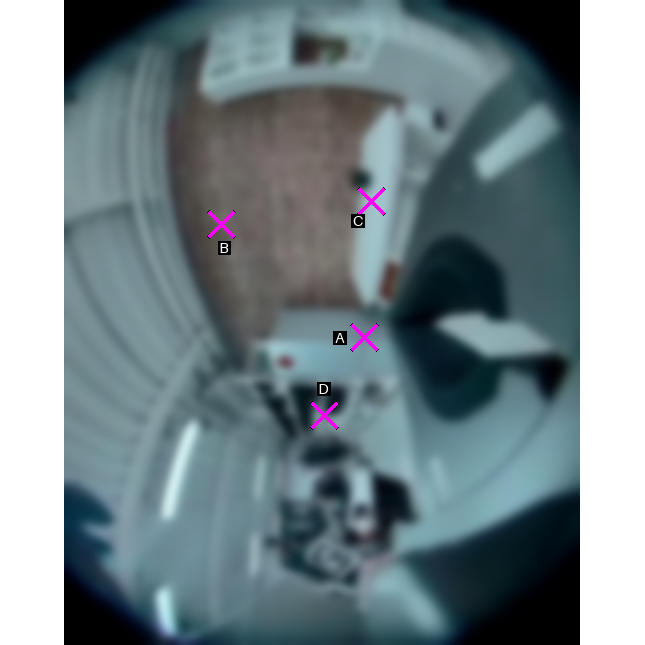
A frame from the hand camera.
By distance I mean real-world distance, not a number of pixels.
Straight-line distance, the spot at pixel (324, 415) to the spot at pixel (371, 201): 299 cm.
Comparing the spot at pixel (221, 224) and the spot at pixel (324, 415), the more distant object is the spot at pixel (324, 415).
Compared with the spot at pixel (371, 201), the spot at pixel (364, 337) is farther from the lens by 47 cm.
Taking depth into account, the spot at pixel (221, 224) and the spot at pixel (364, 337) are 169 cm apart.
